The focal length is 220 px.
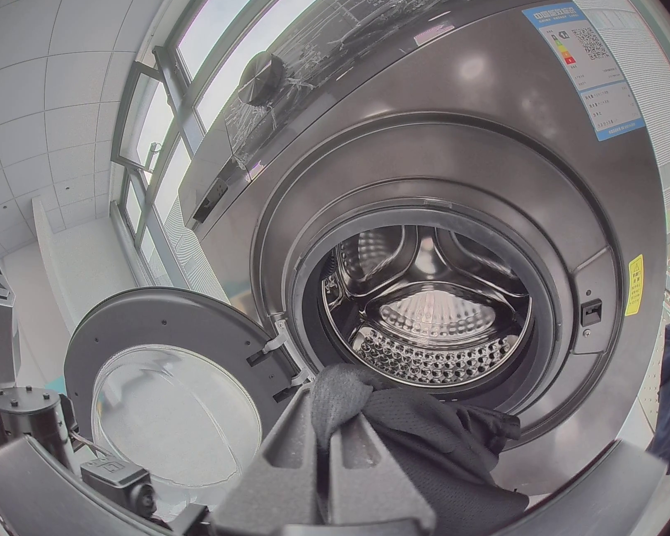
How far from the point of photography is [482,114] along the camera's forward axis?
0.117 metres

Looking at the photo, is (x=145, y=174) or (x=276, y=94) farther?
(x=145, y=174)

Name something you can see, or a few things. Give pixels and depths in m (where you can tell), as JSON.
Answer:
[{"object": "open door", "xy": [167, 385]}, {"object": "steel drum", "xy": [432, 310], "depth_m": 0.502}]

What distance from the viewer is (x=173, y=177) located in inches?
64.62

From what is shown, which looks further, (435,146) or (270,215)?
(270,215)

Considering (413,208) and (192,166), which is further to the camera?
(192,166)

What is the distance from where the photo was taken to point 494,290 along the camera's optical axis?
413 mm

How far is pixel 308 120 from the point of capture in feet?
0.573

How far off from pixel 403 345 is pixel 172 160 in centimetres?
230.8

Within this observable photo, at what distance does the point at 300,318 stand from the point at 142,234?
3.681 meters

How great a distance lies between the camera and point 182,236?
1953mm

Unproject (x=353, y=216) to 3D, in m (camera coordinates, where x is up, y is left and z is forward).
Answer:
(0.049, -0.018, 0.200)

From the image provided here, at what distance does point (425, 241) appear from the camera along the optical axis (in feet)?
1.447

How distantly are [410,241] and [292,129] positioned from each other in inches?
13.80

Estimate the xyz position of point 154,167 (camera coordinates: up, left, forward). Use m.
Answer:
(1.104, 1.929, 1.729)

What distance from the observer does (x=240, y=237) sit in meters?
0.288

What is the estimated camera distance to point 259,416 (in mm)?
291

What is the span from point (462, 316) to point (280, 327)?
16.44 inches
